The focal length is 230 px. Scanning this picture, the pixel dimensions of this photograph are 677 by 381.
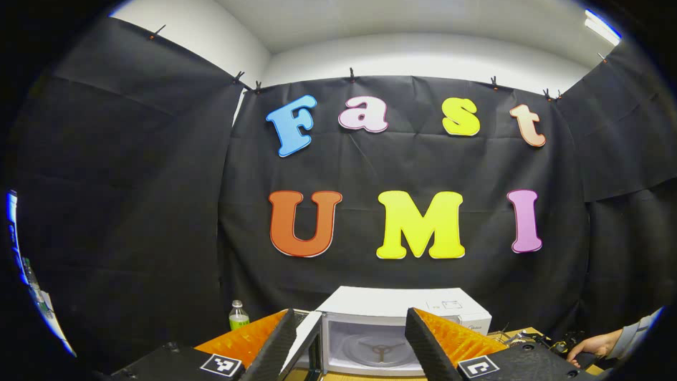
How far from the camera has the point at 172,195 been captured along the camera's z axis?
27.68 inches

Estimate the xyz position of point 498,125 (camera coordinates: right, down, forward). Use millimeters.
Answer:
(719, -361, 831)

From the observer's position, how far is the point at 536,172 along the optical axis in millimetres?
694

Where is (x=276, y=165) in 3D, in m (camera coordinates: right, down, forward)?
(-0.267, -0.127, 0.963)

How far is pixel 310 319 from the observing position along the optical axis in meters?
0.382

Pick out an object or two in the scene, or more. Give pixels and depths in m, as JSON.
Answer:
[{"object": "white microwave", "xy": [404, 302], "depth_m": 0.480}, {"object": "green bottle", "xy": [237, 315], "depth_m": 0.491}]

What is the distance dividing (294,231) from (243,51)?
1.727 meters

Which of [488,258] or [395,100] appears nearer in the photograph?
[488,258]

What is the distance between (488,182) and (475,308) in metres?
0.587

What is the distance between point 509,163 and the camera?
750mm

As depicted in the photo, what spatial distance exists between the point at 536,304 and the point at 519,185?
1.834 feet

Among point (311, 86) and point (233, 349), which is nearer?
point (233, 349)

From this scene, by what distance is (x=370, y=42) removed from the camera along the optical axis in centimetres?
143.7

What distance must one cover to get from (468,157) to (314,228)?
69.6cm

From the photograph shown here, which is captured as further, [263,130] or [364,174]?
[263,130]

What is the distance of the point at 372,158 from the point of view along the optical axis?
0.900m

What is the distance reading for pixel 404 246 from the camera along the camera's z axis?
0.765m

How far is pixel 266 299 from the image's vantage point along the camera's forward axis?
0.783 metres
